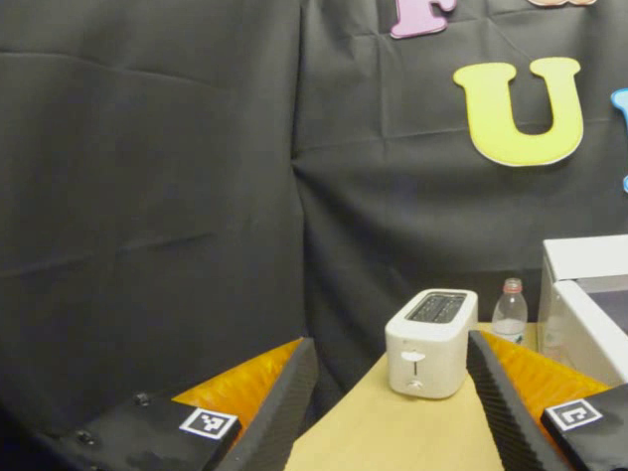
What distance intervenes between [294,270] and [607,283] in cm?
79.3

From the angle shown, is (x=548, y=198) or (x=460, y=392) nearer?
(x=460, y=392)

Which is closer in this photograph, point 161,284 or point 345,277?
point 161,284

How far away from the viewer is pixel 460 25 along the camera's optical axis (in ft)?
2.24

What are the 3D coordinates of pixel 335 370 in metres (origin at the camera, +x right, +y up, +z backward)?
(0.052, -0.570, -1.090)

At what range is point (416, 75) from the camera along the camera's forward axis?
2.526 ft

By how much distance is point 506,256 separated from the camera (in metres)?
0.71

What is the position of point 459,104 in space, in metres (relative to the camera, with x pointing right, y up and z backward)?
(0.376, 0.393, -0.710)

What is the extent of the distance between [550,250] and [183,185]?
79.8 cm

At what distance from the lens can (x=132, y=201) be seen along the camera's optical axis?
1.905 ft

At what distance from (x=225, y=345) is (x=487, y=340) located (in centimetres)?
72.9

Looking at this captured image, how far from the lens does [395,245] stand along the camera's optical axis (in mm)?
863

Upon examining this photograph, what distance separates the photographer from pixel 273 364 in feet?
0.42

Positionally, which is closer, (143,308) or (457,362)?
(457,362)

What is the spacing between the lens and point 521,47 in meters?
0.59

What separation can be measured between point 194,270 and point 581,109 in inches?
41.45

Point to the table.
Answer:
(386, 469)

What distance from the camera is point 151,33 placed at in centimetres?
54.5
